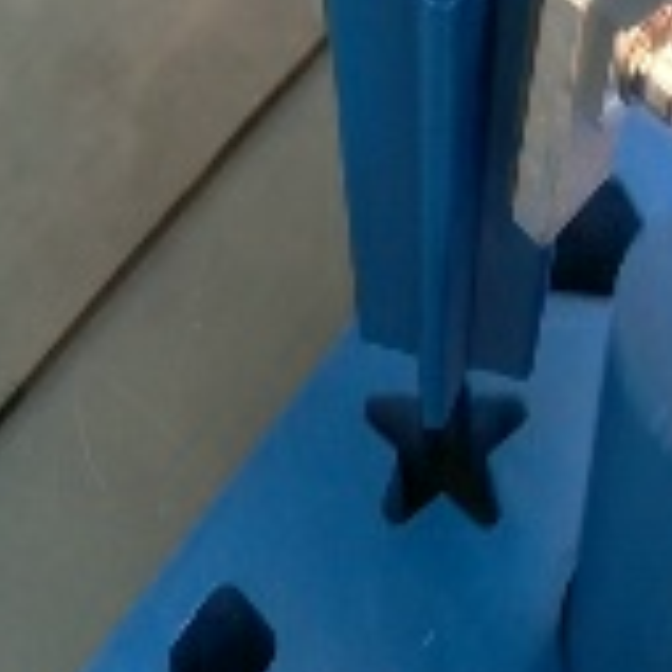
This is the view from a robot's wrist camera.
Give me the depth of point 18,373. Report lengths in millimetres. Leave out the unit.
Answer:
319
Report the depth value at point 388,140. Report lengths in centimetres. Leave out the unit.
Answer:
14.7
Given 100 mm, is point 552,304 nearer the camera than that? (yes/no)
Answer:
No.
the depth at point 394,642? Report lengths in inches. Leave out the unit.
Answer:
8.3
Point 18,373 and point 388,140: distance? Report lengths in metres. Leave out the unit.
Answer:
0.217
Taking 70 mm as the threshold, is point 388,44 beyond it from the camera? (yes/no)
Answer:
Yes.
